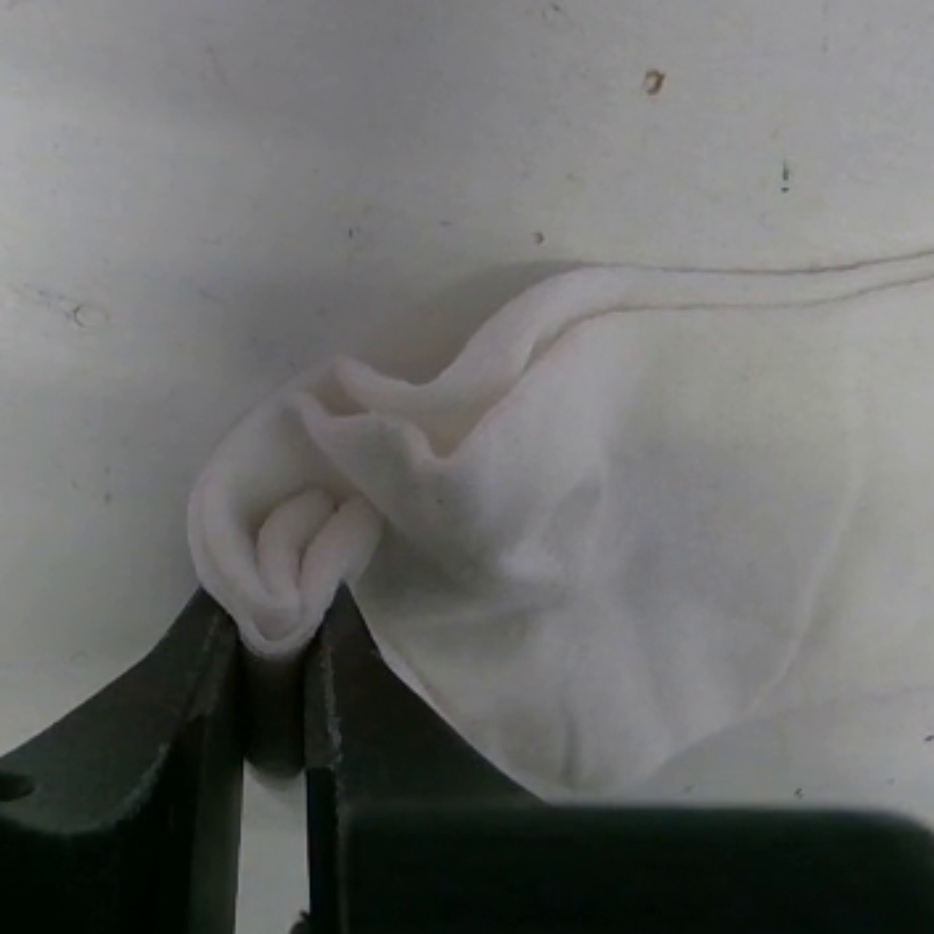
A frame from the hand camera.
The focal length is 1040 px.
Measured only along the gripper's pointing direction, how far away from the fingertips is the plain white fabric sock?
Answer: Around 20 mm.
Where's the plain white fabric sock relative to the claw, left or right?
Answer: Right.
